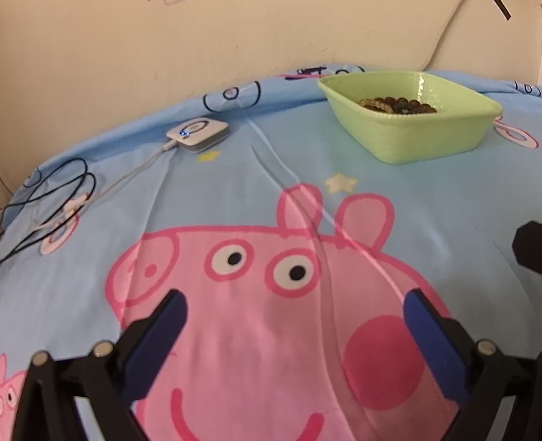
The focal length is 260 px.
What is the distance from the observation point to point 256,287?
0.504 feet

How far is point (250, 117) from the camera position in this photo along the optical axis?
342 millimetres

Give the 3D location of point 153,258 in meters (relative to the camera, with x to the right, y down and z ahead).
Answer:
(-0.090, 0.028, 0.187)

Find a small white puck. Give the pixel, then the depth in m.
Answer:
[199,135], 0.308 m

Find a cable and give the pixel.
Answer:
[136,169]

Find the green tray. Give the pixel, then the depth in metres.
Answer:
[428, 139], 0.191 metres

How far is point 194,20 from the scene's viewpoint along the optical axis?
0.281 metres

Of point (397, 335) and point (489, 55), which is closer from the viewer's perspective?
point (397, 335)

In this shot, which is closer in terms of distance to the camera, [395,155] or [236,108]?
[395,155]

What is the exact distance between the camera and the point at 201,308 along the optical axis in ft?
0.491

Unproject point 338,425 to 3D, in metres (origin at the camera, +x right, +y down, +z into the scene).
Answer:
(0.028, 0.092, 0.089)

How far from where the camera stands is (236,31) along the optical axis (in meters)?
0.300

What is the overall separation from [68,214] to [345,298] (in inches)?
13.25

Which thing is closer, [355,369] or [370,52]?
[355,369]

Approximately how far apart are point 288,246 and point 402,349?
0.095 metres

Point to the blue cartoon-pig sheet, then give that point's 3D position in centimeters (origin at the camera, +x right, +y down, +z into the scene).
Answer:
(248, 191), at (-1.9, -2.5, 22.4)

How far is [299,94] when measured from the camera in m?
0.330

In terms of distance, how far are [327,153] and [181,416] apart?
0.786 ft

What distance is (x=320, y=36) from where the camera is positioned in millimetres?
312

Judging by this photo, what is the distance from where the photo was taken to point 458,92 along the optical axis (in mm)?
235

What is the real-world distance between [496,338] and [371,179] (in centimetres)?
15.5
